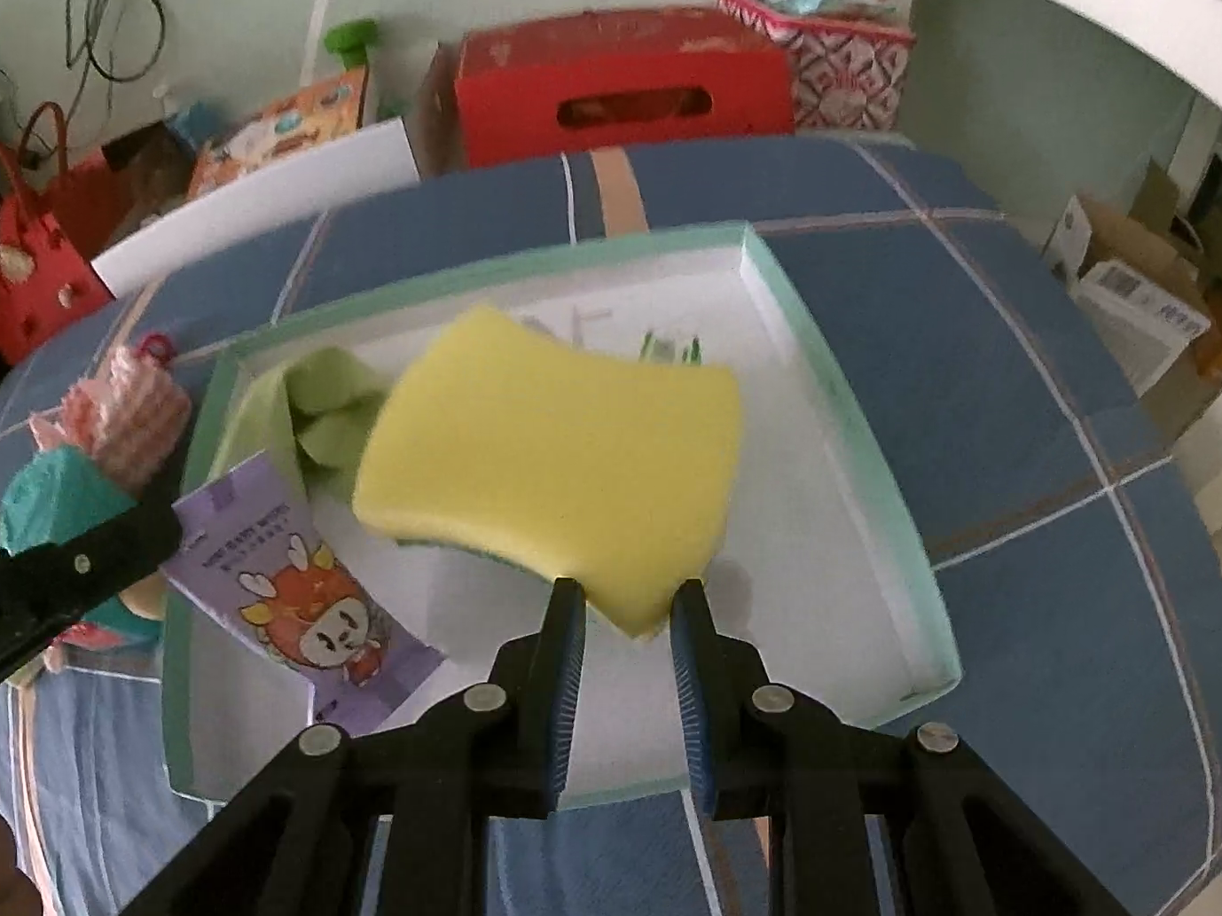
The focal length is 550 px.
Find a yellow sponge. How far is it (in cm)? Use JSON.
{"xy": [559, 465], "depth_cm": 12.6}
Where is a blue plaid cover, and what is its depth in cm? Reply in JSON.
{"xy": [1055, 395], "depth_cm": 22.1}
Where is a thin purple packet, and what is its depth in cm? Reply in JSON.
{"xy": [301, 607], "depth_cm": 14.5}
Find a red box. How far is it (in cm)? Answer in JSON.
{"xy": [621, 84], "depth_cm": 42.7}
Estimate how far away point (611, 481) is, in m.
0.12
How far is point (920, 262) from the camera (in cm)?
27.9
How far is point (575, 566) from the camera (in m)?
0.12
